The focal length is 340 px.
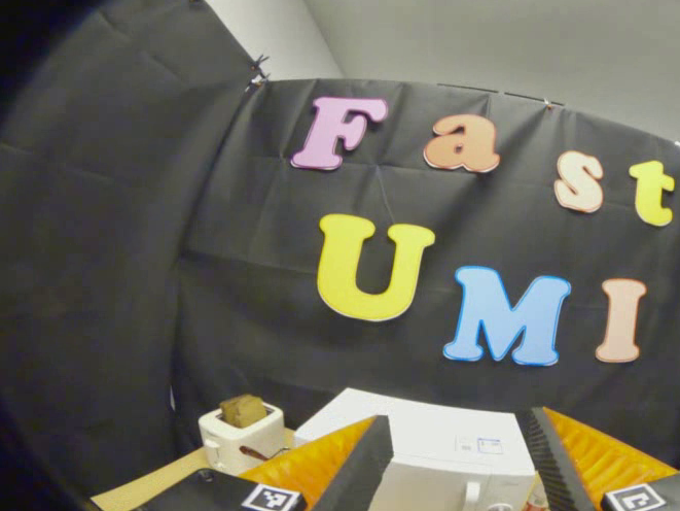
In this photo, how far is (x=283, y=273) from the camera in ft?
3.504

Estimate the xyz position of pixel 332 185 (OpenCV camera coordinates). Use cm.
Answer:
(-3.4, -26.3, 110.0)

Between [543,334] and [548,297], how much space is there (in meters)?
0.139

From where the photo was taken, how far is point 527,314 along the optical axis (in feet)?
2.879

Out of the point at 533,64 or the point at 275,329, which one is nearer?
the point at 275,329

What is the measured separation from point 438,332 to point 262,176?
0.862 metres

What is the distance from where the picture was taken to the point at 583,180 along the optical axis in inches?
34.25

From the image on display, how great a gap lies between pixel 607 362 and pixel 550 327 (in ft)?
0.869

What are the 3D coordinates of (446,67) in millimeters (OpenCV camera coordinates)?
(816, -2042, 2538)

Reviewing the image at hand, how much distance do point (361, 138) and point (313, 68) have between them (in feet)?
7.789

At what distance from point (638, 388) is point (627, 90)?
2721 millimetres

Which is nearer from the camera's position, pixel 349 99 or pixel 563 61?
pixel 349 99

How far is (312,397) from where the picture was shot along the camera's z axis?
987 millimetres

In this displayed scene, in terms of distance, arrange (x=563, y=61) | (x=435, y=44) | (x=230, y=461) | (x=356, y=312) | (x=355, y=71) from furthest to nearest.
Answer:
(x=355, y=71)
(x=435, y=44)
(x=563, y=61)
(x=356, y=312)
(x=230, y=461)

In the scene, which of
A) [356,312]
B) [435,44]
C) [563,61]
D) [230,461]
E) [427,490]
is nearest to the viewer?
[427,490]

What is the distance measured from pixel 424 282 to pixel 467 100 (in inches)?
31.91

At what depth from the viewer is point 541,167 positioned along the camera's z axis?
0.930m

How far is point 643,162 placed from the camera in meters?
0.819

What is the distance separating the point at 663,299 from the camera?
2.367 ft

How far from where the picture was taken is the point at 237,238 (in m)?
1.125

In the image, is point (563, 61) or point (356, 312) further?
point (563, 61)

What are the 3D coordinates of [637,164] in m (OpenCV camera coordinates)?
(1.087, -0.439, 0.827)

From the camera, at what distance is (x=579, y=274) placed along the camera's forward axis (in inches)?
33.39
